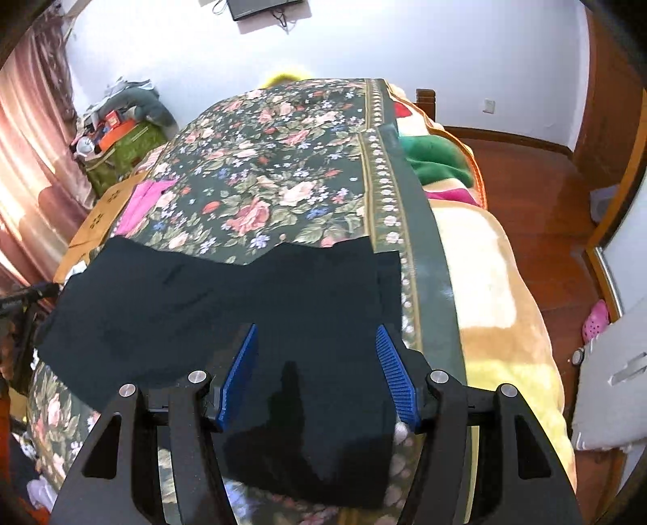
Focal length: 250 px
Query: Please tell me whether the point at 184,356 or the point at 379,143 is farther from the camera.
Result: the point at 379,143
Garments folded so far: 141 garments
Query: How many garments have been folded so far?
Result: So far, 141 garments have been folded.
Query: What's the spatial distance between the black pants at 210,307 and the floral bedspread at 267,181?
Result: 22.0 cm
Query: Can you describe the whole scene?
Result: A two-jawed gripper with blue ridged pads reaches over a bed where a large piece of dark cloth is spread out. Blankets in green, yellow and other colours lie along the right side of the bed, and shiny curtains and a pile of items are on the left. A pale wall is behind the bed, and a reddish-brown floor and a wooden door frame are on the right.
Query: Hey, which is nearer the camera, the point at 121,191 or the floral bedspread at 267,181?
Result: the floral bedspread at 267,181
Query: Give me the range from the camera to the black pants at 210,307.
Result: 19.1 cm
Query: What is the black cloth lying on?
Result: A floral bedspread
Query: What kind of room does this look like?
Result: It looks like a bedroom.
